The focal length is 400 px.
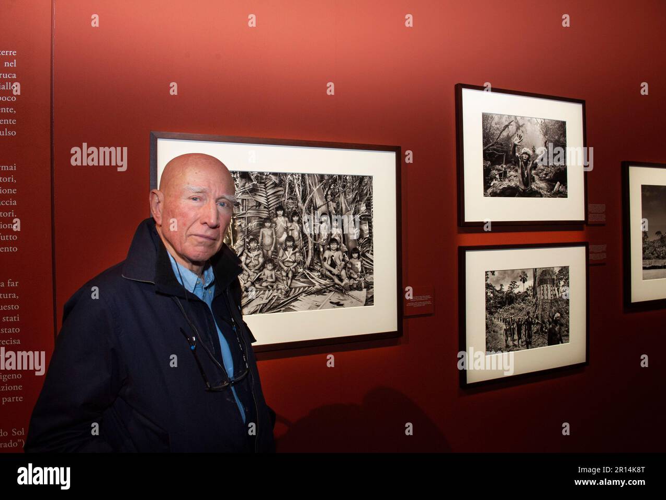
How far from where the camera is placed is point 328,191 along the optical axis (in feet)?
6.43

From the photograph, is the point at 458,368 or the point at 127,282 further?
the point at 458,368

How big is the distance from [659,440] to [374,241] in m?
2.63

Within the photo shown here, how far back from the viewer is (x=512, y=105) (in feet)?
7.83

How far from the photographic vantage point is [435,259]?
2.25 metres

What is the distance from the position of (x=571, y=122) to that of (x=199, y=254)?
2440mm

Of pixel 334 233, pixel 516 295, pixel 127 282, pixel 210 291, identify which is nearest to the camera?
pixel 127 282

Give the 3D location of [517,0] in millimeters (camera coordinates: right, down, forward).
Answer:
(1108, -1494, 2435)

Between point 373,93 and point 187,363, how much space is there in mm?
1573

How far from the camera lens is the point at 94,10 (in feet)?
5.43

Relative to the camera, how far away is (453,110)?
89.6 inches

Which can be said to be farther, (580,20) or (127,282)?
(580,20)

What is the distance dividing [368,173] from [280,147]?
0.46 metres

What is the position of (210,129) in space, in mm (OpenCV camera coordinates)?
(-545, -533, 1792)

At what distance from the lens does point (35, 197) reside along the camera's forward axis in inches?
62.9

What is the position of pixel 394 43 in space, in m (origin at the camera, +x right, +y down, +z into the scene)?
(0.32, -1.09, 2.14)

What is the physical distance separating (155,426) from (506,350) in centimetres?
197

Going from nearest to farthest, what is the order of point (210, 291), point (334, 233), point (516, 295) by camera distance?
point (210, 291)
point (334, 233)
point (516, 295)

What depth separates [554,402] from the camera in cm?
257

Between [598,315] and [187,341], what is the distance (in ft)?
8.68

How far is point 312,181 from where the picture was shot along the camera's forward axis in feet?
6.34

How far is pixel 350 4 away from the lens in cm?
205

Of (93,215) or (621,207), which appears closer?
(93,215)
